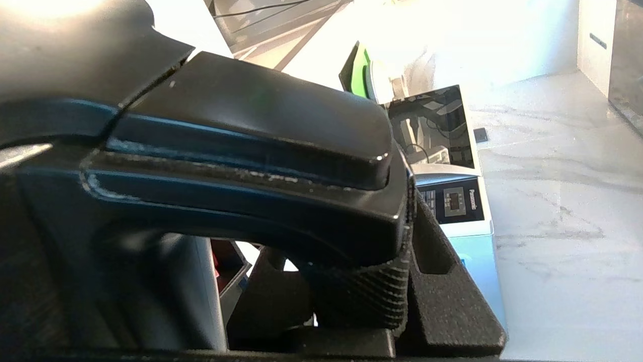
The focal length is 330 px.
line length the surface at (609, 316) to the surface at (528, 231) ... 0.24 m
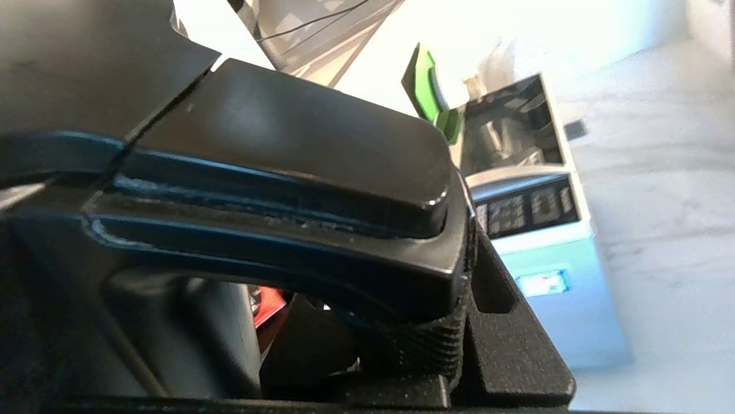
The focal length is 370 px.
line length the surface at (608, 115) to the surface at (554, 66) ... 0.33 m
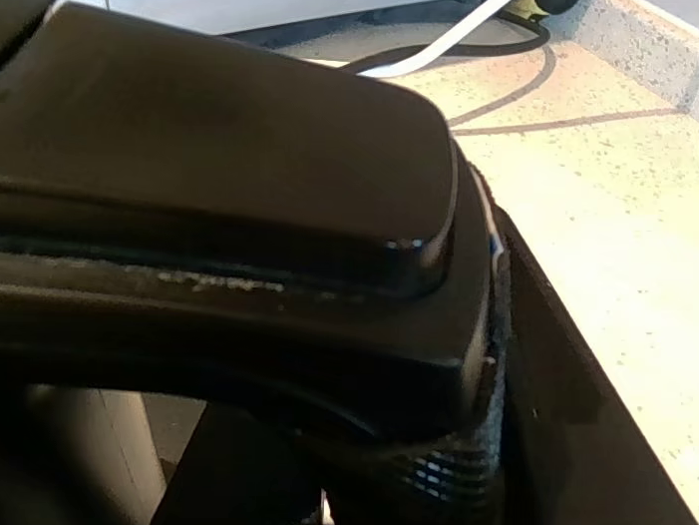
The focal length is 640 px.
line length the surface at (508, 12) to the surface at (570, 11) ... 0.05 m
